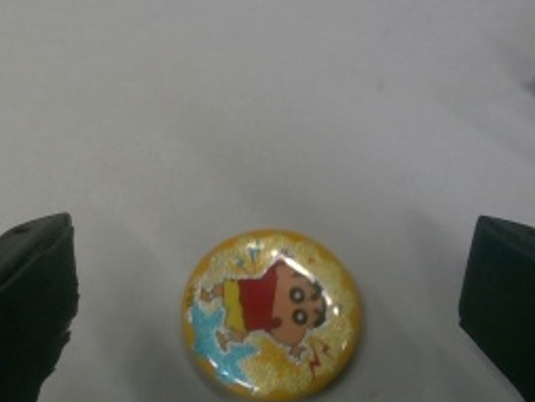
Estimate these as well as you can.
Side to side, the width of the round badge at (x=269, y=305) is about 4.4cm.
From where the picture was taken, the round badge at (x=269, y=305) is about 11.4cm away.
